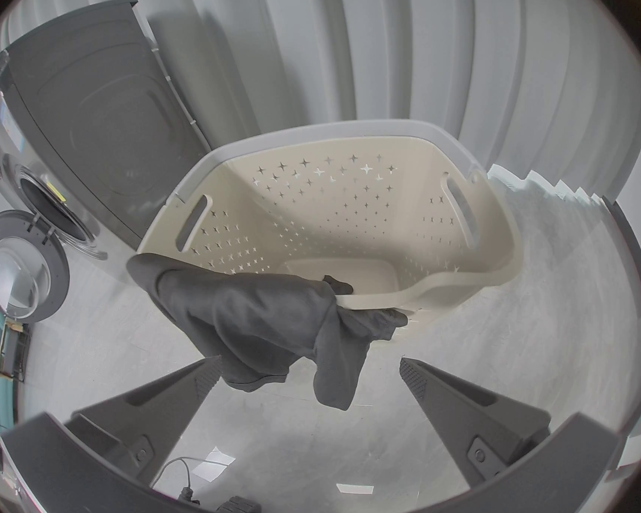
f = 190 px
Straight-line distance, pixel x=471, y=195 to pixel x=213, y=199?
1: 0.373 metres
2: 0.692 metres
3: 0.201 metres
1

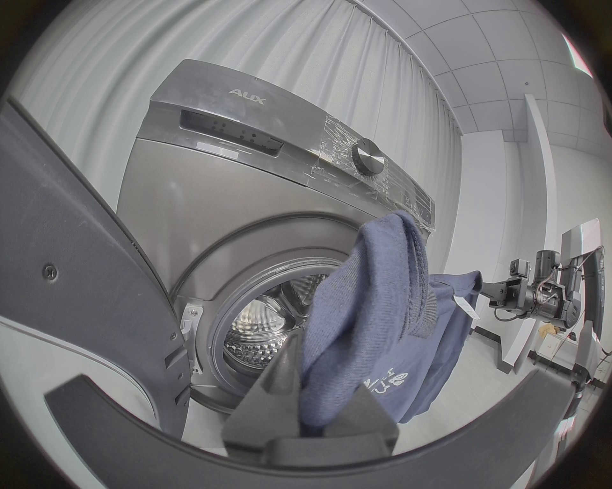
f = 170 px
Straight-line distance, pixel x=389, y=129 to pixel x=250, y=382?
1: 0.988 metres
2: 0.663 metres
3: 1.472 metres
3

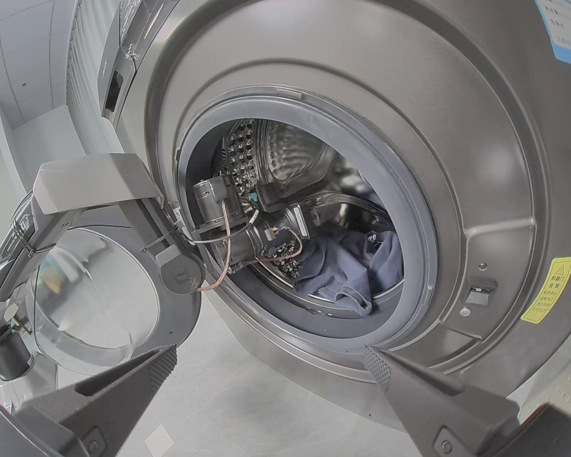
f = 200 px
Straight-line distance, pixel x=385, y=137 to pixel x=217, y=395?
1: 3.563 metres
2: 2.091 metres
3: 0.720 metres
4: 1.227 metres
3

